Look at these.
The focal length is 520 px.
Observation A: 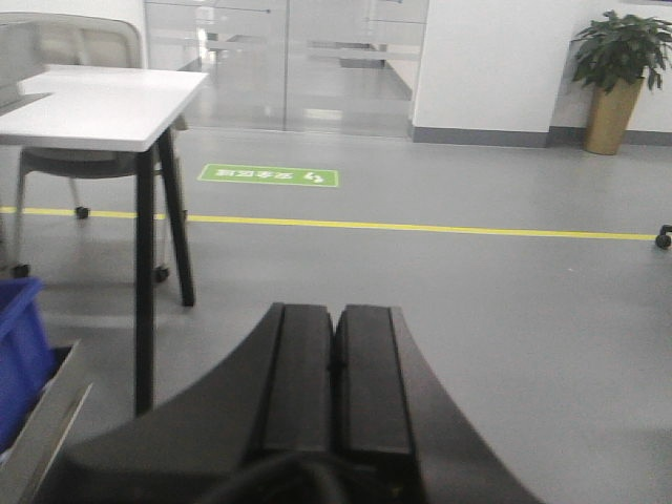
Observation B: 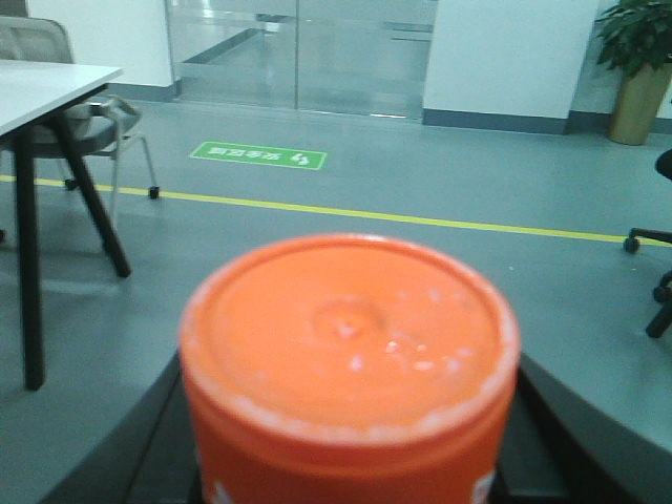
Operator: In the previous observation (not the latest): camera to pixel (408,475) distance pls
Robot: About 7cm
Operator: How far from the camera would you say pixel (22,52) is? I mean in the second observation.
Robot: About 187cm
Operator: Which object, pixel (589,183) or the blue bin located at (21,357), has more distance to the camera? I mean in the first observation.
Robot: Pixel (589,183)
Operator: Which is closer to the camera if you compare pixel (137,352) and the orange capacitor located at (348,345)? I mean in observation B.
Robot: The orange capacitor located at (348,345)
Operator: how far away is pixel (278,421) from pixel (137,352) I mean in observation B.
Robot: About 167cm
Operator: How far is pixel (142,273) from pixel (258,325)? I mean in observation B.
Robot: About 196cm
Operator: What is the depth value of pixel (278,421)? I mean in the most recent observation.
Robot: About 7cm
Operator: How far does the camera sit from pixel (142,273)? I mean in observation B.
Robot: About 191cm
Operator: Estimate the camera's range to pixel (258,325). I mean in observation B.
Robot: About 8cm
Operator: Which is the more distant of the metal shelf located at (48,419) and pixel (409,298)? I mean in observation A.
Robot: Pixel (409,298)
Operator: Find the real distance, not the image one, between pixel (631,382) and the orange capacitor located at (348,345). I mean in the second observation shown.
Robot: About 174cm
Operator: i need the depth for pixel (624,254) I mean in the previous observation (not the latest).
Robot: About 230cm
